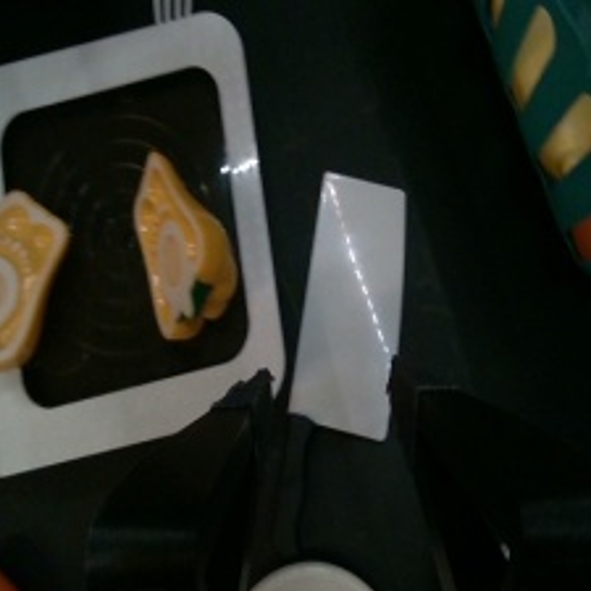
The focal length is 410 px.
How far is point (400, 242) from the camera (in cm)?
21.2
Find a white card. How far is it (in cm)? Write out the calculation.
Position in the image: (355, 303)
Edges: (307, 299), (400, 313)
Size in the image = √((400 − 307)² + (313 − 299)²) = 94 px
Actual size ≈ 4.7 cm
Depth = focal length × actual size / size in the image = 410 × 4.7 / 94 = 20.5 cm
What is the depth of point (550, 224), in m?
0.21
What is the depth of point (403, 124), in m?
0.22
